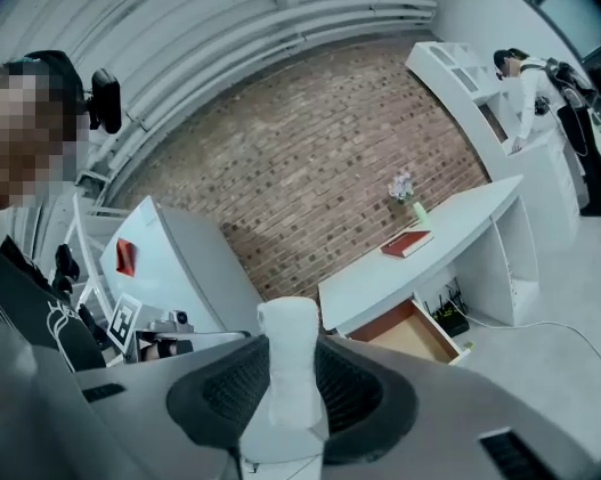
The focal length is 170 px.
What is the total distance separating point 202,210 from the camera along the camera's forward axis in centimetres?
123.1

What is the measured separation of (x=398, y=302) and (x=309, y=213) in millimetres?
802

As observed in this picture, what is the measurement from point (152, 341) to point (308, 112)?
5.167ft

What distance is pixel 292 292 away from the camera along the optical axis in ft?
3.921

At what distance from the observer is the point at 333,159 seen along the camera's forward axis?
3.911 ft

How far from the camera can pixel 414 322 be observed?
0.622 metres

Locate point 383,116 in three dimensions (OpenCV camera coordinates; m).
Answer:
(0.685, -1.009, 1.175)

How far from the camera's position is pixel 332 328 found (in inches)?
20.89

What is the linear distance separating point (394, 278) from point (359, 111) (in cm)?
132.7

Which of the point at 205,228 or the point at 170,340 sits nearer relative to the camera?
the point at 170,340

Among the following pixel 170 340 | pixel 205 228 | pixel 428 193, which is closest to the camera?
pixel 170 340

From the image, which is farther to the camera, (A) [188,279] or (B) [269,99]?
(B) [269,99]

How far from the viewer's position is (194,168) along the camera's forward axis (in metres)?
1.239

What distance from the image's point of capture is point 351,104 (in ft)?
3.897

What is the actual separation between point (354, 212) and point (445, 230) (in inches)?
23.83

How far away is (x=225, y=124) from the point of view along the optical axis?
123.1 cm

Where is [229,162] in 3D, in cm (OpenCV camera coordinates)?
(-54.7, -61.5, 122.5)

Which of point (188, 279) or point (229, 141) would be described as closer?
point (188, 279)

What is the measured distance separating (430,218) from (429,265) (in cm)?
65.9

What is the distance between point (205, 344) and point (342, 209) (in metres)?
1.160

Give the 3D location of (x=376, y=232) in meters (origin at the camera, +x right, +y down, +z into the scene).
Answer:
(0.545, -0.060, 1.175)

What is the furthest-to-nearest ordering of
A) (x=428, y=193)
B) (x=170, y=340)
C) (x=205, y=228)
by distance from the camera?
(x=428, y=193)
(x=205, y=228)
(x=170, y=340)

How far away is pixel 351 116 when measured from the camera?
3.896 feet
